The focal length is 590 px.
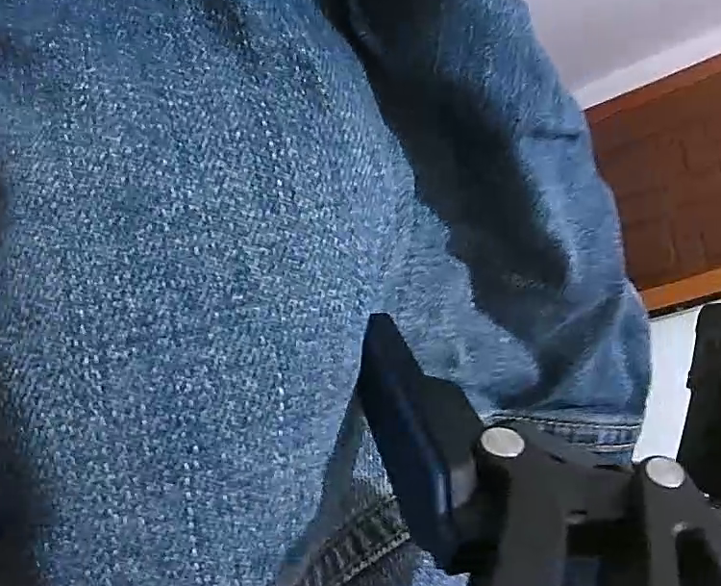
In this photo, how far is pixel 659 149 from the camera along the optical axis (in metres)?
1.98

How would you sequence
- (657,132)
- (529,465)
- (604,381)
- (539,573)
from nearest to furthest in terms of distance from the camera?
(539,573), (529,465), (604,381), (657,132)

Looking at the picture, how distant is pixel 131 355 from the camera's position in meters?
0.08

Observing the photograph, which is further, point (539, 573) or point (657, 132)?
point (657, 132)

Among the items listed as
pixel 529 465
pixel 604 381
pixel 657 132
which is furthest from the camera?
pixel 657 132

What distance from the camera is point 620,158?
2.08 m

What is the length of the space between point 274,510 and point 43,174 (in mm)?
67

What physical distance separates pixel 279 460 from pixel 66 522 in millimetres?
34

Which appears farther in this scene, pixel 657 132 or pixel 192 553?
pixel 657 132

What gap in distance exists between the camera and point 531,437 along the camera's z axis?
92 mm

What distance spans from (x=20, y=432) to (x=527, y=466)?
7.5 cm

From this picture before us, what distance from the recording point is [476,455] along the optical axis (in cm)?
8.7

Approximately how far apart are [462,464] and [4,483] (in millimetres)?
70

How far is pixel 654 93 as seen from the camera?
6.661ft

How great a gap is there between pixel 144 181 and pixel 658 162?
2.26 metres

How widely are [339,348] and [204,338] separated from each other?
0.082 ft

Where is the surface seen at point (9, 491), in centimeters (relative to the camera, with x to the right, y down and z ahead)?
(-5.1, 3.4, 7.7)

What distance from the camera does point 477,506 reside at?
0.08 metres

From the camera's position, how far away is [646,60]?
2.06 metres

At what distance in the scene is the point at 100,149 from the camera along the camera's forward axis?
0.09m

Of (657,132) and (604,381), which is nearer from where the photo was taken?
(604,381)

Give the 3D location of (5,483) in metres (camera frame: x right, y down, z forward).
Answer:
(-0.052, 0.033, 0.077)

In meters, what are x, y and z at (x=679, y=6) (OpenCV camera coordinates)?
(1.243, -0.923, 1.759)
